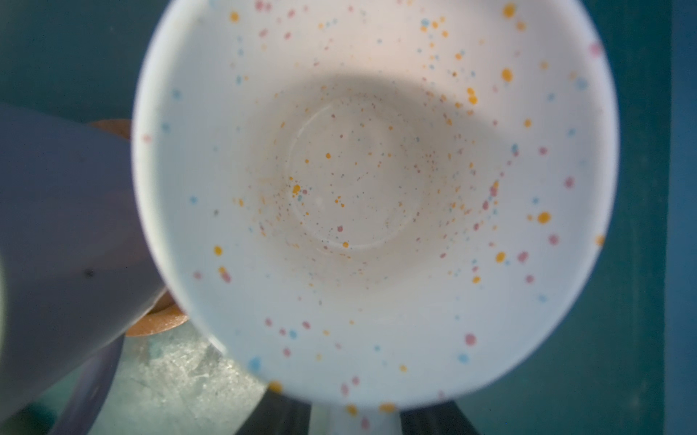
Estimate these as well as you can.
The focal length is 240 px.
**Question:** what depth is the spot at pixel 624,365 at
**Answer:** ~0.168 meters.

**Question:** For this image, determine the depth of the speckled cup at 376,189.
**Answer:** ~0.126 meters.

**Question:** Depth of the spot at pixel 133,78 from the viewer?
**Answer:** ~0.136 meters.

**Question:** Roughly how far is the spot at pixel 611,305 from the speckled cup at 376,189 in the actual scene?
**Answer:** ~0.180 meters.

**Question:** When you look at this photo, can you tell me which of the two, the spot at pixel 96,307 or the spot at pixel 611,305, is positioned farther away from the camera that took it?
**Answer:** The spot at pixel 611,305.

**Question:** Would the spot at pixel 196,359 be more than 0.3 meters from the camera in this shot?
**Answer:** No.

**Question:** Report the point-to-point distance between the spot at pixel 611,38 and the spot at pixel 173,342.
**Answer:** ~0.321 meters.

**Question:** What's the distance from my viewpoint to the spot at pixel 611,38?
**Answer:** ~0.153 meters.

